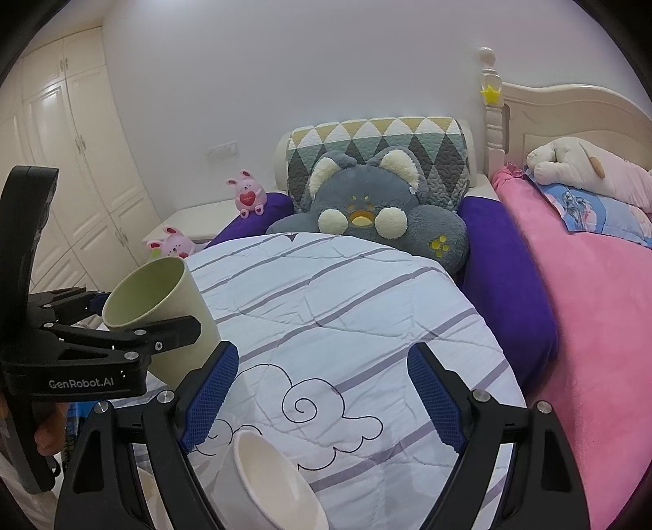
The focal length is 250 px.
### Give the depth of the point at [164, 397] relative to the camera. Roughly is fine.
68 mm

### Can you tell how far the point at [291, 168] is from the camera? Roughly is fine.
886 mm

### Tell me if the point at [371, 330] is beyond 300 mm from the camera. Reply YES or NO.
NO

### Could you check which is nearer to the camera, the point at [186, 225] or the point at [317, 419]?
the point at [317, 419]

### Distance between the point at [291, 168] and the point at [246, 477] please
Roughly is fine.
958 mm

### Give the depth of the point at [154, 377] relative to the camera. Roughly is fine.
202 mm

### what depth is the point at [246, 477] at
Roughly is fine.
74 mm

